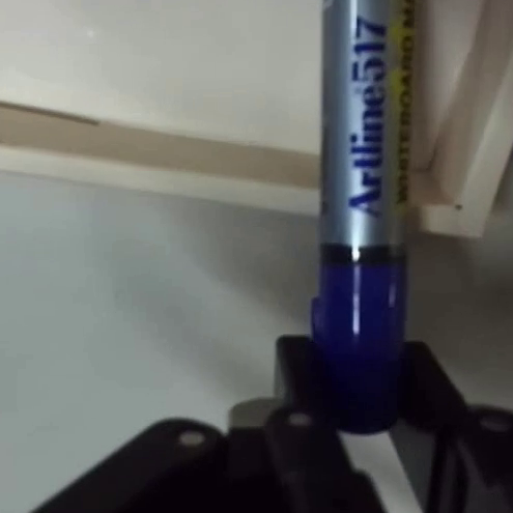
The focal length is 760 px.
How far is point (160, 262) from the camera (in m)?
0.20
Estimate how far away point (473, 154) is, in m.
0.17
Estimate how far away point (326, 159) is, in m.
0.15
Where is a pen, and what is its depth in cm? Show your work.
Location: (355, 253)
Endpoints: (321, 178), (406, 181)
Span in pixels = √((406 - 321)² + (181 - 178)²) = 85 px
Real span ≈ 1.6 cm
Distance from the camera = focal length × real span / span in pixels = 760 × 1.6 / 85 = 14.3 cm
